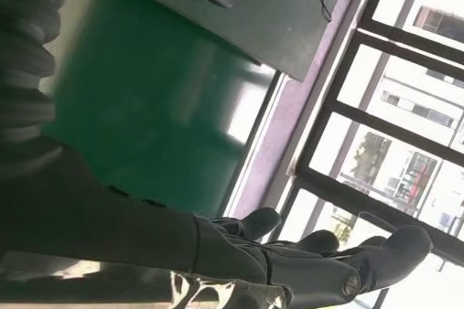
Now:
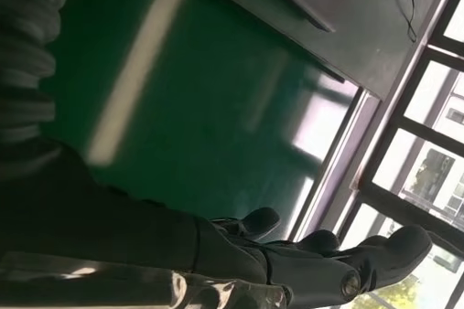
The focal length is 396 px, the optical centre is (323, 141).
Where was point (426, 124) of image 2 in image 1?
[360, 108]
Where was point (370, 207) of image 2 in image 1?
[308, 193]
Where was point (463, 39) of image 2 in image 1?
[393, 23]
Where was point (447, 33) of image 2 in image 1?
[375, 17]
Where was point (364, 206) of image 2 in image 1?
[302, 191]
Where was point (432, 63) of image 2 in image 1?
[362, 47]
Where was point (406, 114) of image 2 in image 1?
[339, 98]
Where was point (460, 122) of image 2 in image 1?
[395, 105]
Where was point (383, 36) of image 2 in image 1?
[294, 14]
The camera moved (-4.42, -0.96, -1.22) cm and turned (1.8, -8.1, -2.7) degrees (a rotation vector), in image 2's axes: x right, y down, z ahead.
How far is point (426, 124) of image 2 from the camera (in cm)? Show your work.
In image 1: (360, 108)
Lens distortion: small
Without the rotation = (360, 108) rotated by (-1.8, 8.1, 2.7) degrees = (419, 123)
Parallax in x = 419 - 426 = -7 px, too small to triangulate
Depth by eye ≈ 243.6 cm
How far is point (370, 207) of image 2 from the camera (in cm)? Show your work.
In image 1: (308, 193)
Lens distortion: small
Without the rotation = (308, 193) rotated by (-1.8, 8.1, 2.7) degrees = (361, 207)
Parallax in x = 361 - 370 = -9 px, too small to triangulate
Depth by eye ≈ 248.4 cm
